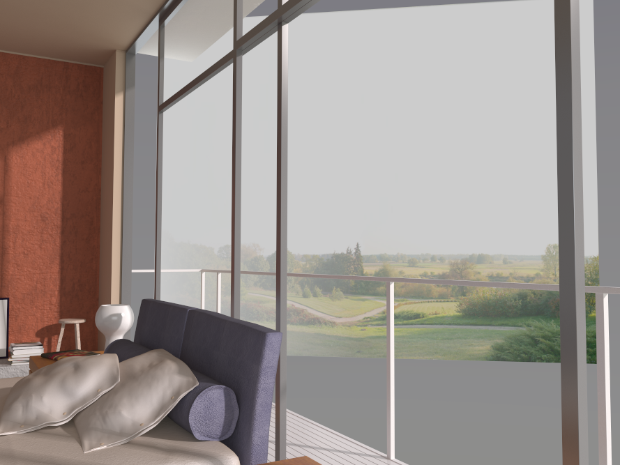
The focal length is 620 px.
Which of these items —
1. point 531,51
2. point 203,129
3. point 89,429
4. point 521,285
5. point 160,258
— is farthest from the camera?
point 203,129

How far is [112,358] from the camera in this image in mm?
2529

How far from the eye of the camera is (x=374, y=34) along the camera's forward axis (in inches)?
888

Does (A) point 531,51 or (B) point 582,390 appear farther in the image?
(A) point 531,51

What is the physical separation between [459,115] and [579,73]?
21.2 metres

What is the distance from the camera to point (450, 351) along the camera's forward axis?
21.6 metres

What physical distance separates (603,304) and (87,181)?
5.22 meters

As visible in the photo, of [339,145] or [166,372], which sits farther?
[339,145]

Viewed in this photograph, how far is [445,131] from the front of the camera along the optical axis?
72.0 feet

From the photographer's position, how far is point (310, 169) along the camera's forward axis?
897 inches

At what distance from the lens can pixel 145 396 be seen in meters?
2.20

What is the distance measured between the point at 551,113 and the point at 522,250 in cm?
489

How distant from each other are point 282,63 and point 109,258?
11.3ft

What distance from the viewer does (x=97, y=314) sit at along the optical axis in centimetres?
372

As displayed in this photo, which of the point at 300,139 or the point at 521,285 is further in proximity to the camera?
the point at 300,139

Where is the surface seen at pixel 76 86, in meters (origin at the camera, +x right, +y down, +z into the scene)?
(-2.34, -1.46, 6.22)

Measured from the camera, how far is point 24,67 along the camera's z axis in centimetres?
599

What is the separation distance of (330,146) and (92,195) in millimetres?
16906

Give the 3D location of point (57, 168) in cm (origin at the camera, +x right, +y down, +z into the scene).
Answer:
(-247, -63, 611)

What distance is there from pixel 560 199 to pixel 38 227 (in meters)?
5.50

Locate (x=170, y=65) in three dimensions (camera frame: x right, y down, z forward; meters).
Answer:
(-5.38, -6.44, 23.93)

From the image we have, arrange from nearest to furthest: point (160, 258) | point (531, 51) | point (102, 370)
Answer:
point (102, 370) → point (160, 258) → point (531, 51)

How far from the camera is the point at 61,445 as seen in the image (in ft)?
6.77
